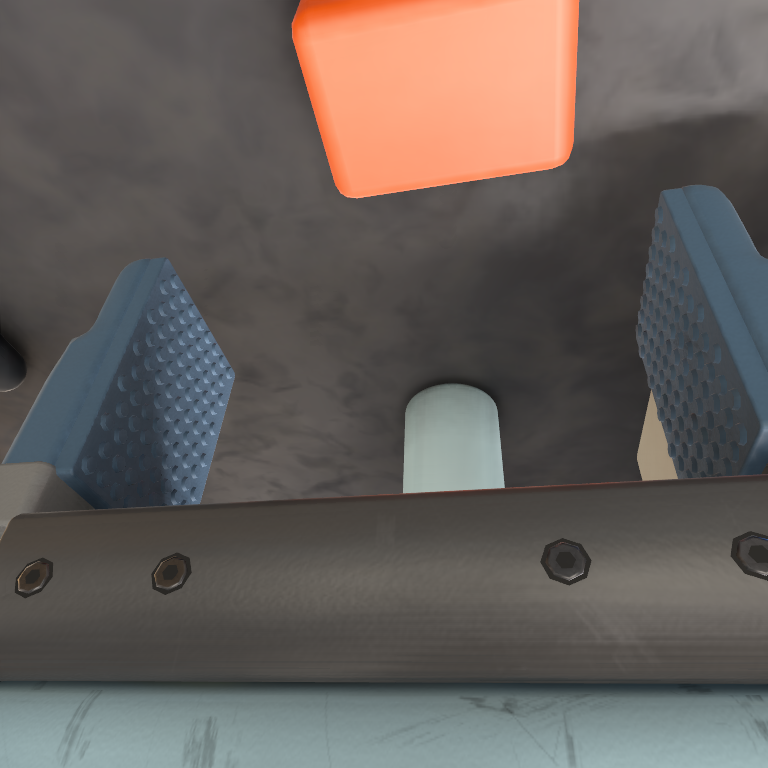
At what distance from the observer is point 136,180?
0.28m

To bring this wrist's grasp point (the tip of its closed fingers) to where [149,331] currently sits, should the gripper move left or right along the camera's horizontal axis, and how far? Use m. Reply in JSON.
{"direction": "left", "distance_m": 0.051}

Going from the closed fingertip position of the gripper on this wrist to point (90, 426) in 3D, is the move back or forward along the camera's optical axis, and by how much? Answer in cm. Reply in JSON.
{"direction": "back", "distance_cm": 3.3}

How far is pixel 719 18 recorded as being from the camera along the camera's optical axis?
217 mm

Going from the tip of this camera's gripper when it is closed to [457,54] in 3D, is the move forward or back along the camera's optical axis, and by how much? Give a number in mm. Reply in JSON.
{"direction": "forward", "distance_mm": 61}

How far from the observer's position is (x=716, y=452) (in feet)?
0.29

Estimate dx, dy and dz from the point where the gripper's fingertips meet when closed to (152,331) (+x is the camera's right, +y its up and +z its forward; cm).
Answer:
(-5.0, -0.9, -1.3)

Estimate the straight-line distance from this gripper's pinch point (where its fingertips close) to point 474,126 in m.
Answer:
0.11

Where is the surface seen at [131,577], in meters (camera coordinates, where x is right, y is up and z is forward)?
(-0.029, -0.022, 0.069)

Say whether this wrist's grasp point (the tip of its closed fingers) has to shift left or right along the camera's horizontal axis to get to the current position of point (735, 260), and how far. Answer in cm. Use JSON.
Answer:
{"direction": "right", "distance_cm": 4.7}

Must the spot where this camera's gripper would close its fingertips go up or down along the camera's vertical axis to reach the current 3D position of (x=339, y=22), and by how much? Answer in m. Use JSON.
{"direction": "up", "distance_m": 0.093}

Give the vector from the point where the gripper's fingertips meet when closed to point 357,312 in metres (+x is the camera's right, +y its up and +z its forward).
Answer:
(-0.021, 0.021, 0.206)

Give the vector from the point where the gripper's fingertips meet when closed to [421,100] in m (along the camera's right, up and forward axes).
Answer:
(0.007, 0.076, 0.072)

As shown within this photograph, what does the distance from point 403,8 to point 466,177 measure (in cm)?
6.1

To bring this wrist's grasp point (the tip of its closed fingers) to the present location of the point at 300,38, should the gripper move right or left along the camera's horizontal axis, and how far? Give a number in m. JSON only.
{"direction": "left", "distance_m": 0.032}

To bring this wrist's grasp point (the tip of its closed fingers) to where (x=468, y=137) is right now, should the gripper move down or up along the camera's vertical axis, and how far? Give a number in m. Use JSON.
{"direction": "up", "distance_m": 0.067}

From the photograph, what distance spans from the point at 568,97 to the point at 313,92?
85 millimetres

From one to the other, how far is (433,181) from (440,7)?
0.06m

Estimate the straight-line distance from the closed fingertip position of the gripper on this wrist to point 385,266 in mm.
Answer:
185

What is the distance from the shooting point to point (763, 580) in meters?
0.06
